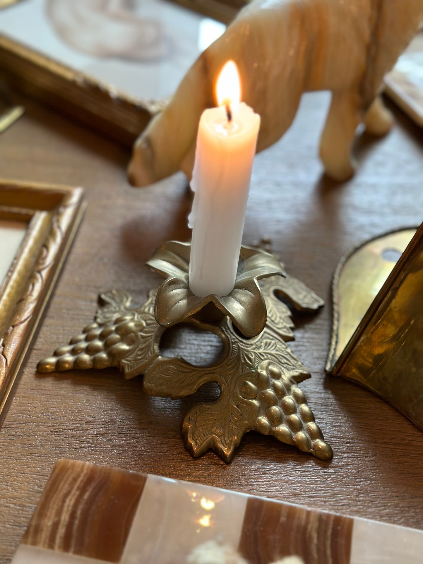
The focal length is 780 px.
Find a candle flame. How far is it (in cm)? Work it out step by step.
Location: (228, 85)
Endpoints: (227, 105), (230, 61)
Span in the image = √((230 - 227)² + (105 - 61)²) = 44 px
True span ≈ 1.7 cm
Distance = focal length × true span / span in the image = 780 × 1.7 / 44 = 30.1 cm
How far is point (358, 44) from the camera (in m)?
0.395
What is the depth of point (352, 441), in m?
0.322
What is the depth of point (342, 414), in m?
0.331
